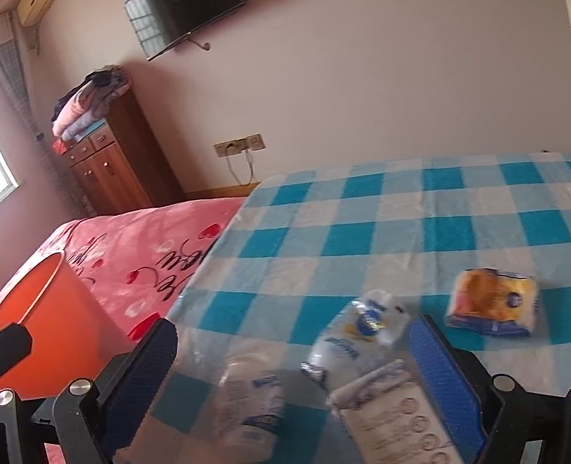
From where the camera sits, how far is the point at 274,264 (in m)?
0.361

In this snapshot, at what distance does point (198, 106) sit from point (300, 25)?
78.6cm

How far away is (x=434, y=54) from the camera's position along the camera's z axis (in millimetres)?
1041

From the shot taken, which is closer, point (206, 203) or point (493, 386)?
point (493, 386)

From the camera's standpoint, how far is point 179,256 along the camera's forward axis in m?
0.667

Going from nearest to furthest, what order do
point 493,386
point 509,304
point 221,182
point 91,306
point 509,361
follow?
1. point 493,386
2. point 509,361
3. point 509,304
4. point 91,306
5. point 221,182

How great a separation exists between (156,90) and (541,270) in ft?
6.759

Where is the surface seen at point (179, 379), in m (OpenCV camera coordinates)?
(-0.107, 0.146, 0.273)

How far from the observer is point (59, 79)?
6.351ft

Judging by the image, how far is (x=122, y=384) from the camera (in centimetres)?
7.3

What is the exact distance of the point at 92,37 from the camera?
1.565 m

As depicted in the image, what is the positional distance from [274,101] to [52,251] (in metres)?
1.339

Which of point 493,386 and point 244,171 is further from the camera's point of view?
point 244,171

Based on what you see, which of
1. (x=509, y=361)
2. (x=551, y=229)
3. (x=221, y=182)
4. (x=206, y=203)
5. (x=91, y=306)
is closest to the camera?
(x=509, y=361)

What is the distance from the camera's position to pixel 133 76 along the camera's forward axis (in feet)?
5.535

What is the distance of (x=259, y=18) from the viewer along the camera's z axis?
121.2 cm

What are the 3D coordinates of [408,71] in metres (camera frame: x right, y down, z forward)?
(0.524, -0.696, 1.142)

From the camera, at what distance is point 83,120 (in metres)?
1.578

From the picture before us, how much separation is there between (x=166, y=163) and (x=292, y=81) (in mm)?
1149

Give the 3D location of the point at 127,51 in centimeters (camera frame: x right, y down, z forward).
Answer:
(-103.0, -116.5, 156.9)

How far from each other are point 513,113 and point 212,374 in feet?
4.854

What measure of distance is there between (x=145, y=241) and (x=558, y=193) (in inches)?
34.87

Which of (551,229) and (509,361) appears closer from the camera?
(509,361)
